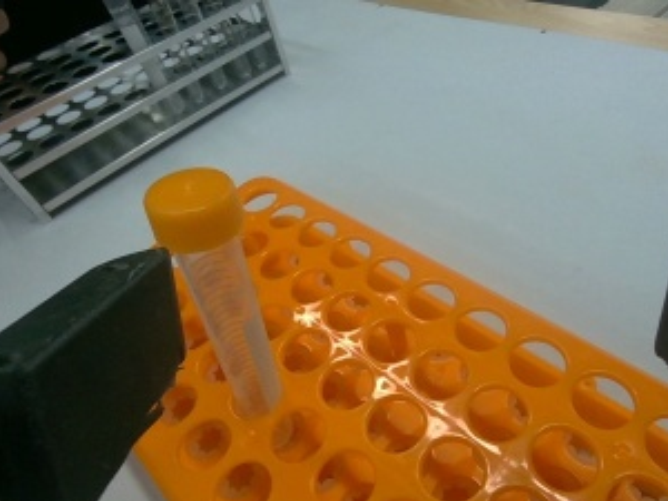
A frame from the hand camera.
the orange cap aperture needed: 1.9 cm.
d(the orange rack located at (462,424), the orange cap located at (192,203)): 10.0 cm.
proximity winner the metal rack located at (59,121) vs the orange rack located at (462,424): The orange rack.
measured depth of the orange cap: 10.7 cm.
